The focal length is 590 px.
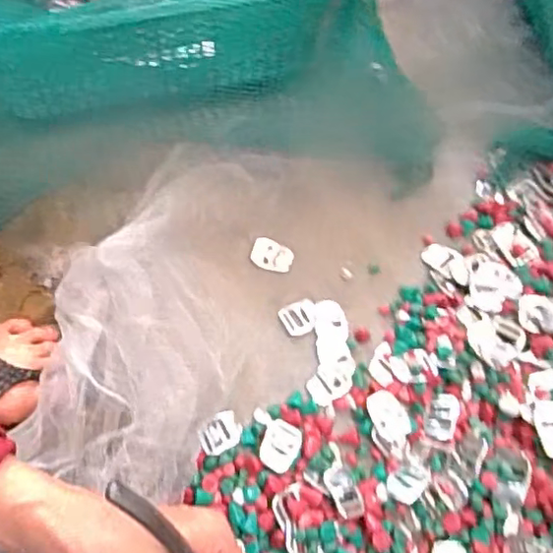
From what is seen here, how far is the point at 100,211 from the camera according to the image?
0.620 m

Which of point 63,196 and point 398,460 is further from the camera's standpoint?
point 63,196

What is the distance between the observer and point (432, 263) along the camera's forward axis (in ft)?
1.972

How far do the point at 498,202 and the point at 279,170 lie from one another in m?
0.237

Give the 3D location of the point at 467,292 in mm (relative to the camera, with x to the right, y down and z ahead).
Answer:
(183, 15, 567)

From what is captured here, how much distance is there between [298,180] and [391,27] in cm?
27.9

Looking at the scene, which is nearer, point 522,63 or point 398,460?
point 398,460

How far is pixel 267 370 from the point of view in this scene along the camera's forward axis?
551 millimetres

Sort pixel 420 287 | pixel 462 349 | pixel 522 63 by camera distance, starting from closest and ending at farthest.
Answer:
pixel 462 349, pixel 420 287, pixel 522 63

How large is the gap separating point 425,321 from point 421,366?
0.158ft

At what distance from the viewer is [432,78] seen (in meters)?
0.730

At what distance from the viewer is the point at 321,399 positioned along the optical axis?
0.539m

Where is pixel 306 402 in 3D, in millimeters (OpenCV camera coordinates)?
(27, 114, 538)

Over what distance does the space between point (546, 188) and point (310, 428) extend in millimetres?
353

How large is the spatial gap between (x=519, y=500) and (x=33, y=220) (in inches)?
20.47

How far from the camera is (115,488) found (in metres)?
0.262

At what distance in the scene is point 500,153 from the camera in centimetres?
66.2

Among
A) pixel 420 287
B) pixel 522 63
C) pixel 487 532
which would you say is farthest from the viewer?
pixel 522 63

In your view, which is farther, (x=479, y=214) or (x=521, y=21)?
(x=521, y=21)

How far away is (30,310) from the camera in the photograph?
1.899 feet

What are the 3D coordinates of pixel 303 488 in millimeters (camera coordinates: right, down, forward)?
(22, 175, 493)

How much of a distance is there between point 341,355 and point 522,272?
7.47 inches

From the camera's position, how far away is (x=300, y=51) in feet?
2.118
